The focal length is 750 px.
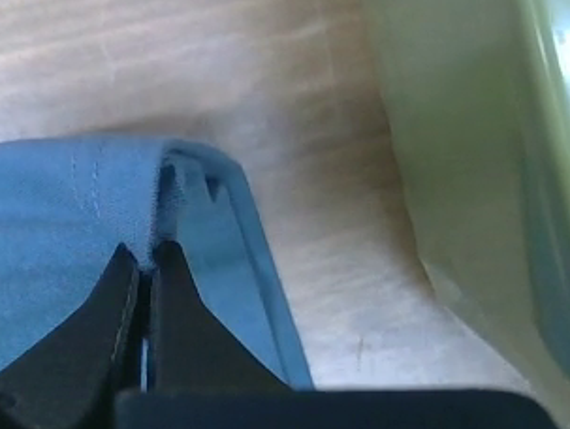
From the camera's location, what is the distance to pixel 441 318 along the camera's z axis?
270mm

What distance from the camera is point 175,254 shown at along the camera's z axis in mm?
136

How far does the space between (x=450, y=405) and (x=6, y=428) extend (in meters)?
0.024

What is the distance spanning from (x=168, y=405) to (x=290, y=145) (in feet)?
0.736

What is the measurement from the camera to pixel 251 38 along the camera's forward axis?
251 millimetres

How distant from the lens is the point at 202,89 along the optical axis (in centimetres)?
25.1

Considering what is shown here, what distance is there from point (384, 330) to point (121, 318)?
0.575 feet

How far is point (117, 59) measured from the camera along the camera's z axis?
9.70 inches

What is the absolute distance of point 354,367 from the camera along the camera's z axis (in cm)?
26.7

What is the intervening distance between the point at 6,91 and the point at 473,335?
0.595 feet

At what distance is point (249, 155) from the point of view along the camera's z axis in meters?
0.255

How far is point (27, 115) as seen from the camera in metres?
0.245

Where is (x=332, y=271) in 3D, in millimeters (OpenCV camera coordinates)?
(15, 19, 262)

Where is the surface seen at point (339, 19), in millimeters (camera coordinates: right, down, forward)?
(18, -66, 254)

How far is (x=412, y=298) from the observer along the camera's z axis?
26.8 centimetres

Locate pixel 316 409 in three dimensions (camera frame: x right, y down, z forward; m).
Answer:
(0.001, 0.009, 0.035)

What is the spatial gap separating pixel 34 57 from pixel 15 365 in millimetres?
181

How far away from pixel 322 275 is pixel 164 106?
7.9 centimetres
